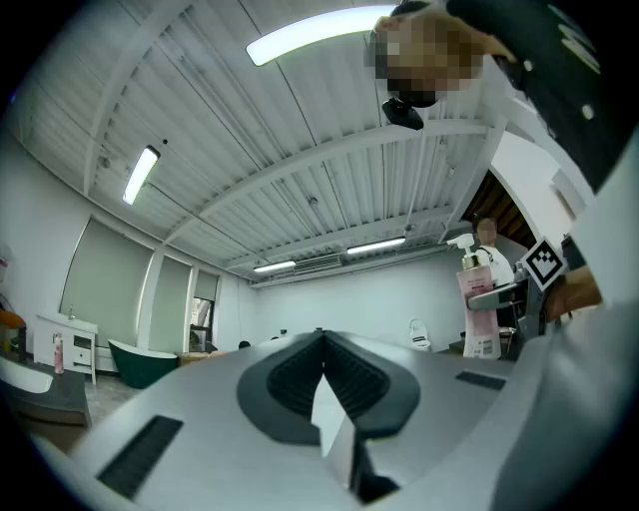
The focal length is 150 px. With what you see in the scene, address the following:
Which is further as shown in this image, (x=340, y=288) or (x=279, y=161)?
(x=340, y=288)

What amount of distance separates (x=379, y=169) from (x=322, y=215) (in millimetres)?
1164

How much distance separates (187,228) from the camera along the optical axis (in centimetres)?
208.5

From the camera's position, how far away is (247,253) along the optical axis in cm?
352.0

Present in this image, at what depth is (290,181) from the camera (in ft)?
6.104

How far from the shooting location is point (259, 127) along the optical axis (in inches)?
46.13

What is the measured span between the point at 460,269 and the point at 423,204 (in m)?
2.406

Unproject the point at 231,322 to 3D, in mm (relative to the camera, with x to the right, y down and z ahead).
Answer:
(-2530, 1912, 3744)

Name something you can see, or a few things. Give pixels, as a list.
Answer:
- bottle [482,325]

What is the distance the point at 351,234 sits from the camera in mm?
2831

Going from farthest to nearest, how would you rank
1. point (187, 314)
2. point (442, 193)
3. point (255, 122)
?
1. point (187, 314)
2. point (442, 193)
3. point (255, 122)

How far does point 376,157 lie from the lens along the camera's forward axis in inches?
63.39

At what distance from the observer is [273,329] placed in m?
4.357

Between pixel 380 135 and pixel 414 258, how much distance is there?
337.9 cm

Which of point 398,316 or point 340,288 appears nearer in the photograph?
point 398,316

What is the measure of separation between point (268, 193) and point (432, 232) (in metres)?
3.661

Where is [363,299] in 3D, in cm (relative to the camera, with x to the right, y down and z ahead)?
(116.4, 116.1, 381.4)

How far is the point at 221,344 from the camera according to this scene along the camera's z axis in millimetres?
3215
